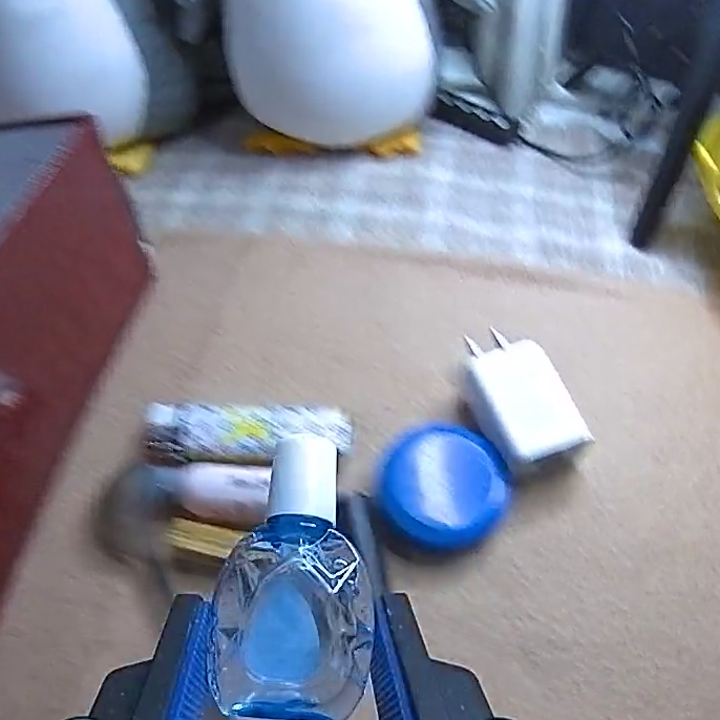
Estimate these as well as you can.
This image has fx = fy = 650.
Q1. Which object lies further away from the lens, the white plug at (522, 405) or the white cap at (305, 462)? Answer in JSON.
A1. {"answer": "white plug"}

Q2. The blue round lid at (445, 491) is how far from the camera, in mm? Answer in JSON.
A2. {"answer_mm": 228}

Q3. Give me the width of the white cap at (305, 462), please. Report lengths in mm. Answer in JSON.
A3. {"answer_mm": 13}

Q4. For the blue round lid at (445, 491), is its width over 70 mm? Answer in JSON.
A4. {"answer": false}

